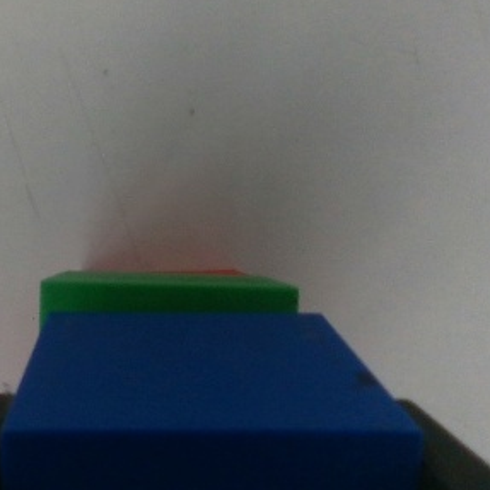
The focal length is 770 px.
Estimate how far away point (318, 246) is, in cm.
25.7
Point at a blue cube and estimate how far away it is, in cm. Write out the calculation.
Pixel: (212, 443)
Edge pixels: (0, 438), (420, 438)
Size in pixels = 420 − 0 = 420 px
Actual size ≈ 5.5 cm
Distance from the camera = focal length × actual size ÷ size in pixels = 770 × 5.5 ÷ 420 = 10.1 cm
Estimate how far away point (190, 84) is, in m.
0.255
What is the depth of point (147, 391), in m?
0.126
